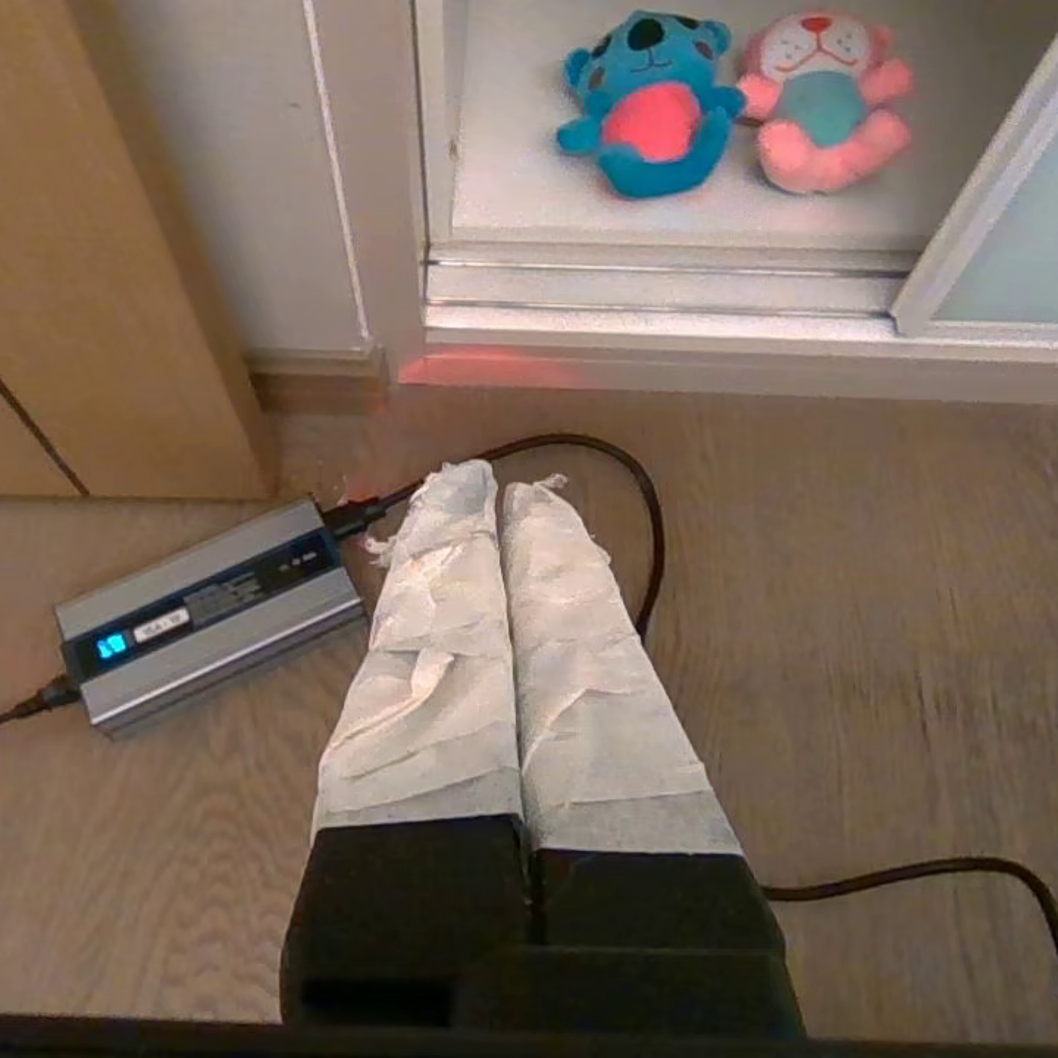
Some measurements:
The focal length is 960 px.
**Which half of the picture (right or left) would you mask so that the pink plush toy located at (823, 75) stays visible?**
Left.

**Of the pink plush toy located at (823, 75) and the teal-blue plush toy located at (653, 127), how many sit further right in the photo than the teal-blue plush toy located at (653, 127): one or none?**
One.

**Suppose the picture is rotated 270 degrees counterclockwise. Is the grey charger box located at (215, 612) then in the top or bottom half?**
Top.

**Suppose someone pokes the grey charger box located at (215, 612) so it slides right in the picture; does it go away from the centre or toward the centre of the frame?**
Toward the centre.

